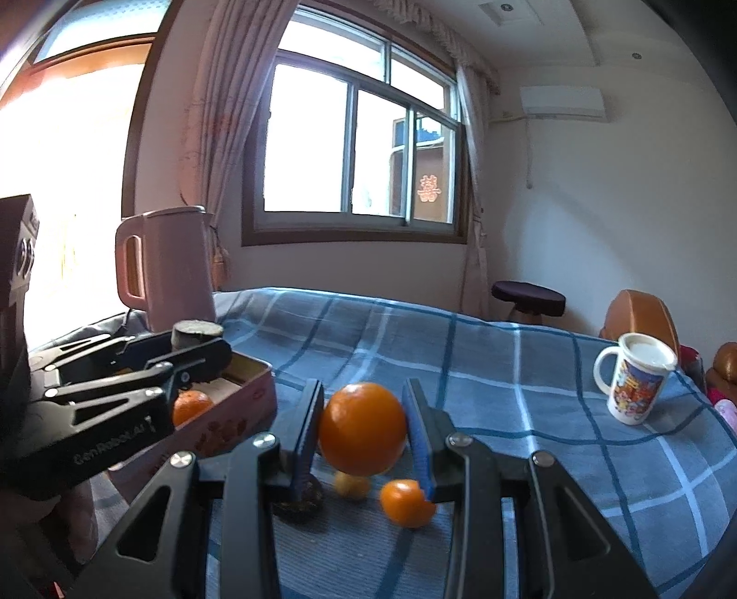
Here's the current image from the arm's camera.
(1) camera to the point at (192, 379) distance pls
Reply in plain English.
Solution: From the viewpoint of this photo, the point at (192, 379) is 12.1 cm away.
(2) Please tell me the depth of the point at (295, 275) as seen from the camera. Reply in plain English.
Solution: The distance between the lens and the point at (295, 275) is 137.1 cm.
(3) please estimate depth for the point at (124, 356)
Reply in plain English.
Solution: From the lens, the point at (124, 356) is about 12.3 cm away.
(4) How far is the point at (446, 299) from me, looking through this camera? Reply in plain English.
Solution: The z-distance from the camera to the point at (446, 299) is 231.9 cm.
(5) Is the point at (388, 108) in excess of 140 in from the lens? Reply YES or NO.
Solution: NO
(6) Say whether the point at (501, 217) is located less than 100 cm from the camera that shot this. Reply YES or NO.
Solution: NO
